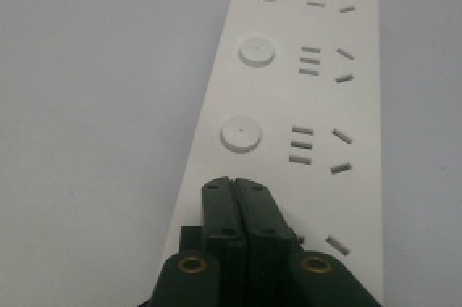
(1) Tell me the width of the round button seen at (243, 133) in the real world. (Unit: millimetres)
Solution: Approx. 14 millimetres.
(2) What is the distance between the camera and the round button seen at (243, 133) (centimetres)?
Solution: Approx. 13.2 centimetres.
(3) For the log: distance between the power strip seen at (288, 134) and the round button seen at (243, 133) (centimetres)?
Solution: Approx. 1.8 centimetres.
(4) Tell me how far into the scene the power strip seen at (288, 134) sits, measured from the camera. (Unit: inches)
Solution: Approx. 5.3 inches.
